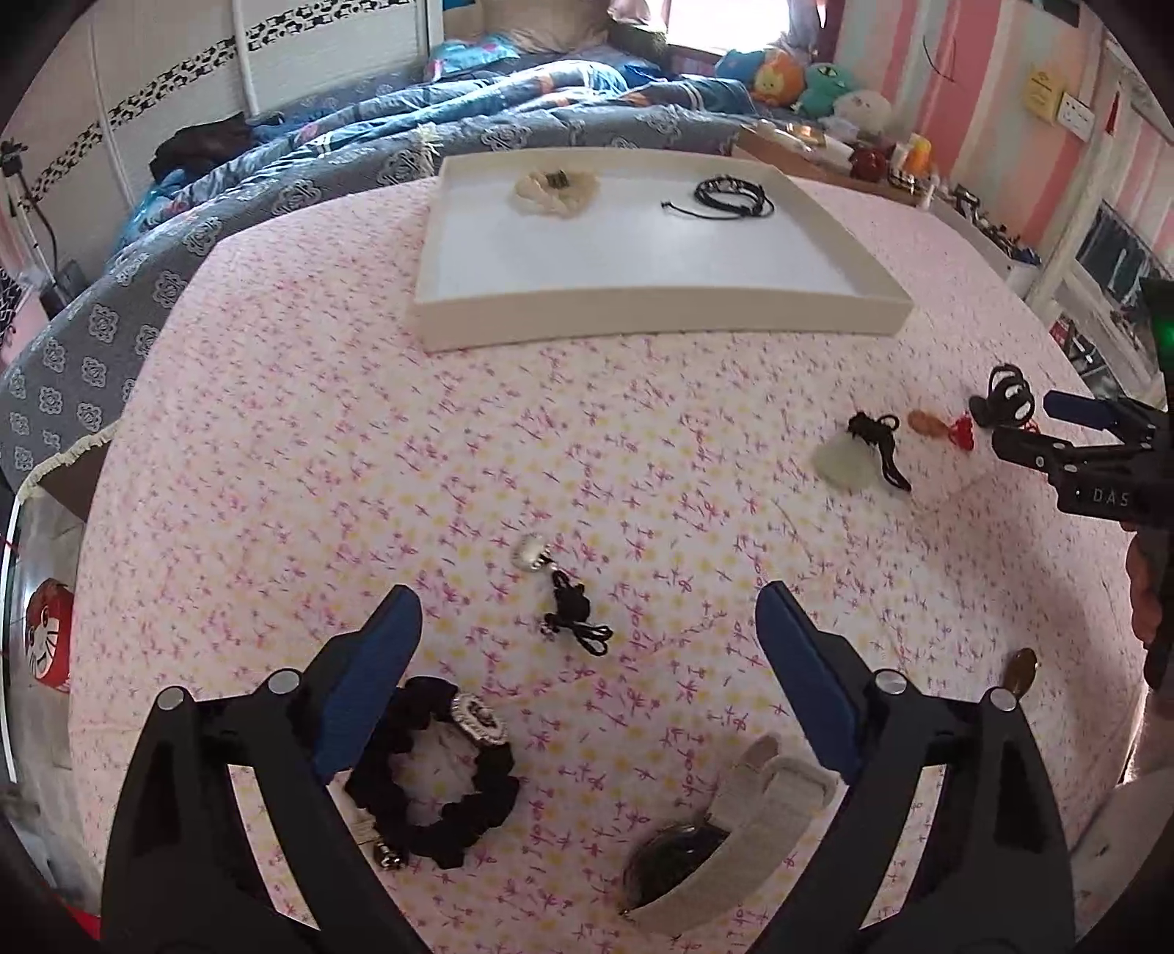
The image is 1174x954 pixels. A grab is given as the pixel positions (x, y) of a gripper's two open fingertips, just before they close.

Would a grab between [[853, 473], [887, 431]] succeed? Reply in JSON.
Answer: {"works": true}

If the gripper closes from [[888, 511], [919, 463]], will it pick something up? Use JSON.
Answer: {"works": false, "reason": "slips"}

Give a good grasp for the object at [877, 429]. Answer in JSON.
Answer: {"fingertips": [[840, 467], [864, 409]]}

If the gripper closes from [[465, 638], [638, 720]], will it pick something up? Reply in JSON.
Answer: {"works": false, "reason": "misses"}

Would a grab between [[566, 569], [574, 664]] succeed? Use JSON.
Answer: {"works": false, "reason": "slips"}

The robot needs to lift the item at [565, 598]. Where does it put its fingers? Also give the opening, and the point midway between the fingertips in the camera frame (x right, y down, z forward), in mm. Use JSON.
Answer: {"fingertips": [[519, 638], [618, 594]], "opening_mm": 40, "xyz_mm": [-6, 54, 158]}

